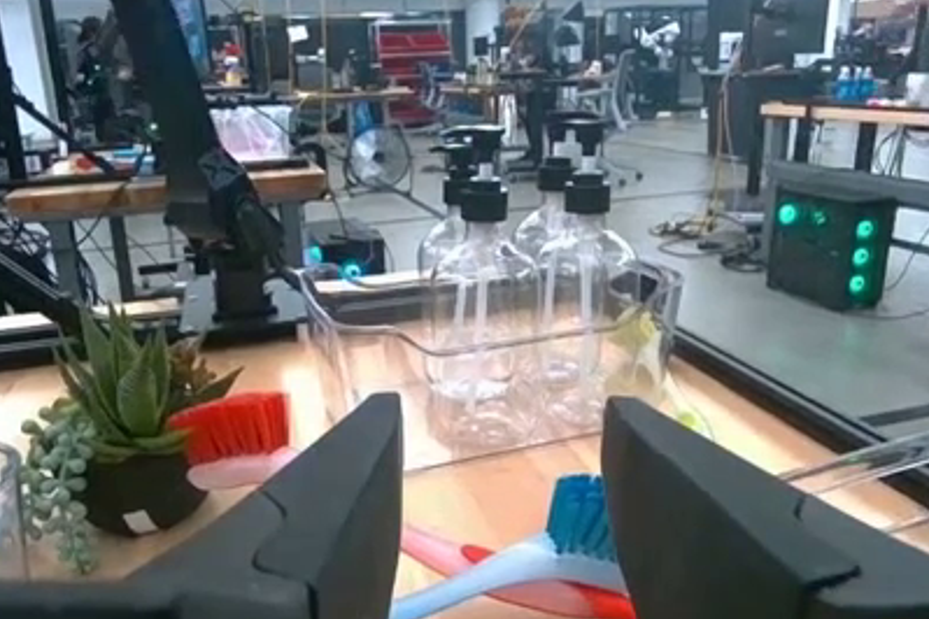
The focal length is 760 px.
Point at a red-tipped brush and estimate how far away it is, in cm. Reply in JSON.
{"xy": [236, 445], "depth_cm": 39.4}
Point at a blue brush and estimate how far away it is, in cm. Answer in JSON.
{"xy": [566, 555], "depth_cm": 33.6}
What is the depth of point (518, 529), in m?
0.435
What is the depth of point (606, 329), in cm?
51.2
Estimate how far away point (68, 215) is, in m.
2.187
